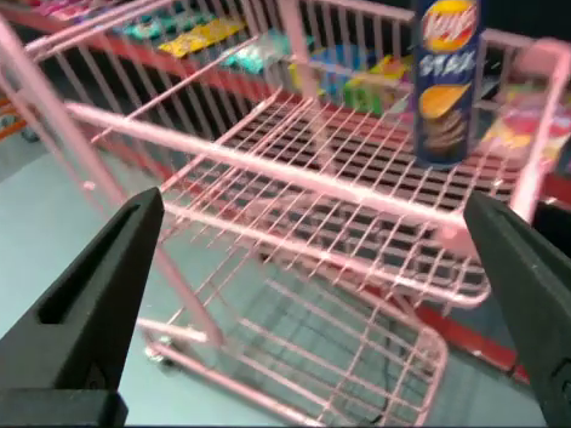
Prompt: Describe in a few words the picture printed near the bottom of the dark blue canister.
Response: Golden potato chips

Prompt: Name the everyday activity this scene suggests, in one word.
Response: Shopping

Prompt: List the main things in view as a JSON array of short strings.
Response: ["pink wire shopping cart", "dark blue chip canister", "colorful snack packages", "red shelves", "gray floor", "black gripper fingers"]

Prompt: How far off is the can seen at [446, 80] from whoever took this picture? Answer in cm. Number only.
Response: 39.0

